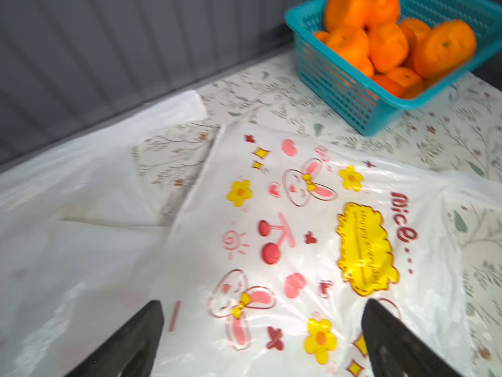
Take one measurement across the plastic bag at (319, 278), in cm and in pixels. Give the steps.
True size ≈ 37.4 cm
Edges: (168, 242), (464, 313)
Apparent size = √((464 − 168)² + (313 − 242)²) = 304 px
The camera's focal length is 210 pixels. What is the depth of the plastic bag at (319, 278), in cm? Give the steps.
Distance from the camera = focal length × true size / apparent size = 210 × 37.4 / 304 = 25.8 cm
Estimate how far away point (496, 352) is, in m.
0.25
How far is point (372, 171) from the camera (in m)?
0.31
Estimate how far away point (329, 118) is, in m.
0.40
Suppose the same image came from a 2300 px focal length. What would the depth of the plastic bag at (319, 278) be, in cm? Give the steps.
Distance from the camera = focal length × true size / apparent size = 2300 × 37.4 / 304 = 283.0 cm
